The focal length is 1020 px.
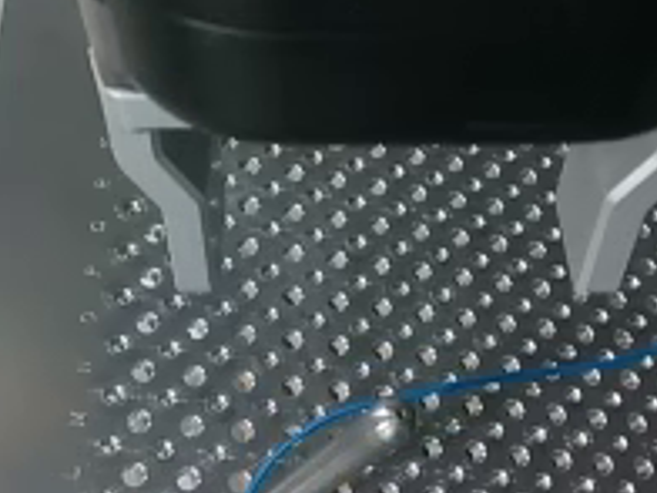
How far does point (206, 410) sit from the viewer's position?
1.294 ft

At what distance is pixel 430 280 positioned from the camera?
0.455 metres

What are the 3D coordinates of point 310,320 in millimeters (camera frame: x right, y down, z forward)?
(-8, 31, 428)

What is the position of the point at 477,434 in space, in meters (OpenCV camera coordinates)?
(0.063, 0.079, 0.430)

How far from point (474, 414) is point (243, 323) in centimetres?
10.7

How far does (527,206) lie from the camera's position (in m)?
0.492

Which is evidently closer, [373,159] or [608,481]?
[608,481]

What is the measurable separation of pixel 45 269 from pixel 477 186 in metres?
0.207

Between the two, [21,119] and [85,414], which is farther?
[21,119]

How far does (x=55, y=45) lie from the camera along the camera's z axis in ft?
1.459

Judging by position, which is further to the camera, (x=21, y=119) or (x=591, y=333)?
(x=591, y=333)

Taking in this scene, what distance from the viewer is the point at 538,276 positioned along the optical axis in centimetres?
47.5

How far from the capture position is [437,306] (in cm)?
45.0

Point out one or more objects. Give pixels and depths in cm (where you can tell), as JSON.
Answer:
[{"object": "cable", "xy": [638, 357]}, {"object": "metal post", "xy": [323, 467], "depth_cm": 27.9}]

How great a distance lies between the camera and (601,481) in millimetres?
440

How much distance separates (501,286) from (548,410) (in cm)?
6.0

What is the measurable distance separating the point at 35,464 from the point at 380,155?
20.8 centimetres

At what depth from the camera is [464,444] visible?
42.6 centimetres
